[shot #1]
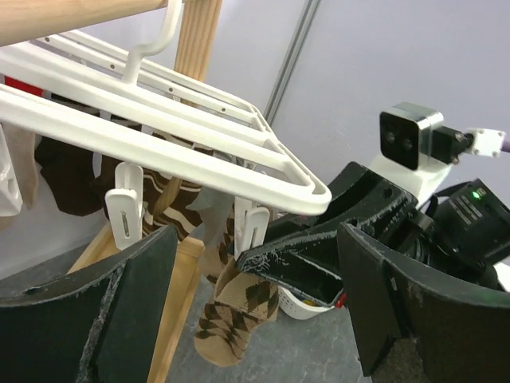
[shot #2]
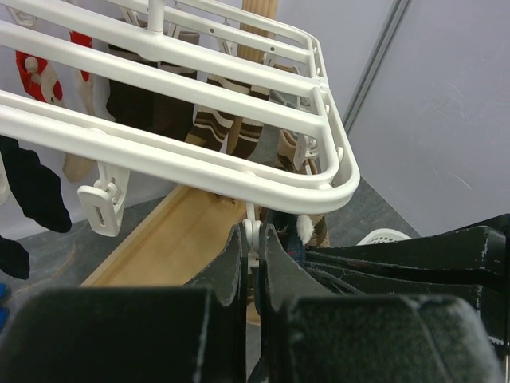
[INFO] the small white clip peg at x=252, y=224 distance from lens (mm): 142
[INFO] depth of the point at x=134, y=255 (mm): 641
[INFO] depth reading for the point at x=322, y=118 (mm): 231
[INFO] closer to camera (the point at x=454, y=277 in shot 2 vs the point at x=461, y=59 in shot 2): point at x=454, y=277 in shot 2
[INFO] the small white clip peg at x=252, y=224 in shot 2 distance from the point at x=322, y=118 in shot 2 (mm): 123
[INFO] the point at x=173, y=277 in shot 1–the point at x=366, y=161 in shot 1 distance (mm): 580
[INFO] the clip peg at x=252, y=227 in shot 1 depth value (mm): 196
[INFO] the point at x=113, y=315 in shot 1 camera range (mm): 85
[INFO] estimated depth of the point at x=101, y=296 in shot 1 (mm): 79
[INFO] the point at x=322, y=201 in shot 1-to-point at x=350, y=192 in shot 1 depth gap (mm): 44
